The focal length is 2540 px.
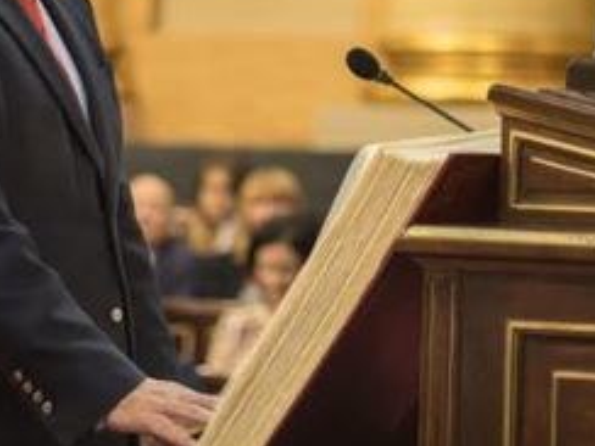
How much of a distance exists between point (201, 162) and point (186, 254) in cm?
183

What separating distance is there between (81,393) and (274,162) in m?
7.11

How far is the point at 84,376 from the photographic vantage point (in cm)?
232

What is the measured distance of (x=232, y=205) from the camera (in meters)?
9.08

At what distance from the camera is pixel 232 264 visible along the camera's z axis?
7.88 meters

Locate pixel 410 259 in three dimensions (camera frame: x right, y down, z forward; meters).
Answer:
(0.09, 0.03, 2.00)

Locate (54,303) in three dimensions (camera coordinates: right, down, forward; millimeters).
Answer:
(-221, 73, 2339)

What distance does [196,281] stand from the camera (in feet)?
25.6

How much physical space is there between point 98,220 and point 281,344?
1.92 feet

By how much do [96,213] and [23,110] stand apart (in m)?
0.13

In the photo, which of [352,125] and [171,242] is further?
[352,125]

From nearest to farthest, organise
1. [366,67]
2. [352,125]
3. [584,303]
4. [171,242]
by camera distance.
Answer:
[584,303], [366,67], [171,242], [352,125]

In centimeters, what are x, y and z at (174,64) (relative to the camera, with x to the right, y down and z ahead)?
(-50, -65, 1041)

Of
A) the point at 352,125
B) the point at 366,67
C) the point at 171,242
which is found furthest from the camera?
the point at 352,125

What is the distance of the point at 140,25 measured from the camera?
1044cm

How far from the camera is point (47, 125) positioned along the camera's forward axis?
252cm

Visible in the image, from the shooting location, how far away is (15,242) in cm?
234

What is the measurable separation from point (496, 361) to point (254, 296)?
519 cm

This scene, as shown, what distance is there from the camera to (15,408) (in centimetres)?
246

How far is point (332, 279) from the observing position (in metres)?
1.99

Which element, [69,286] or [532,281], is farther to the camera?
[69,286]

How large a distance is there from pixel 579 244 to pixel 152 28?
864cm

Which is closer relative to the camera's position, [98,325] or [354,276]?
[354,276]
